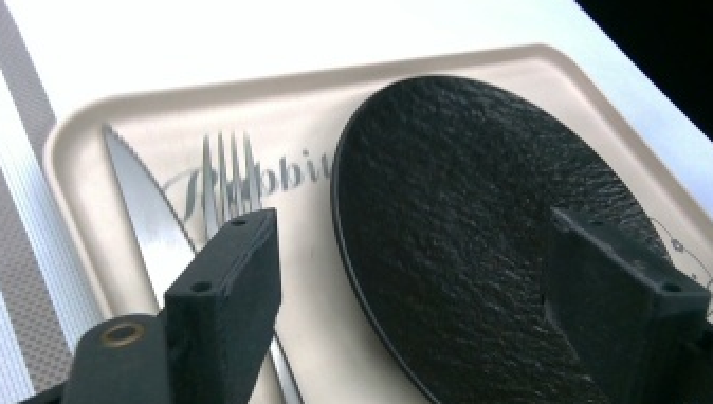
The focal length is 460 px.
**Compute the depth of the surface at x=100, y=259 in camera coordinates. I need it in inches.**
6.5in

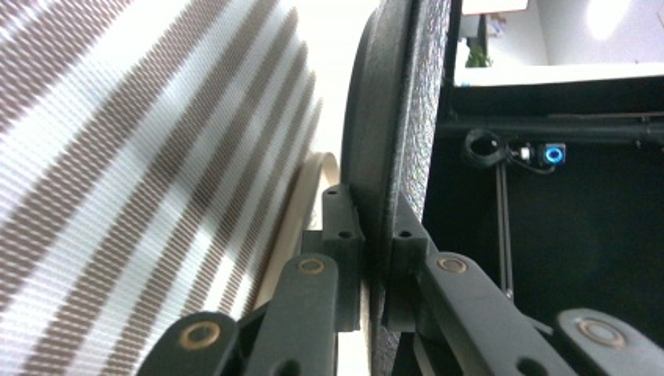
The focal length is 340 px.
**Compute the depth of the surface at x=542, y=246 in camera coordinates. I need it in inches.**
46.6in

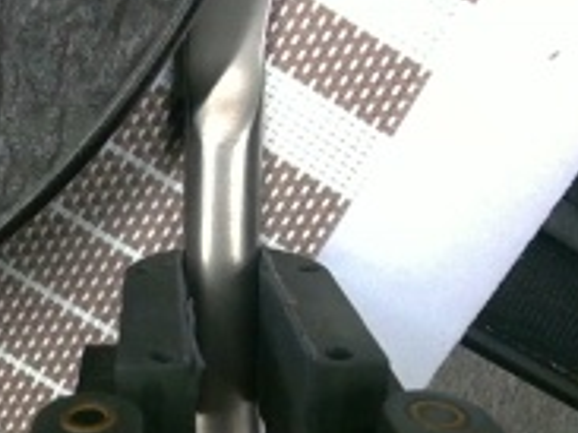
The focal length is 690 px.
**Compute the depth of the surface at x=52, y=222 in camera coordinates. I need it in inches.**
4.2in

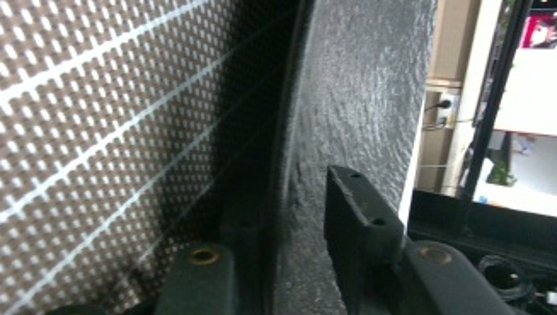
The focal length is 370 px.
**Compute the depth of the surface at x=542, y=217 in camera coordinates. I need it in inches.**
53.0in

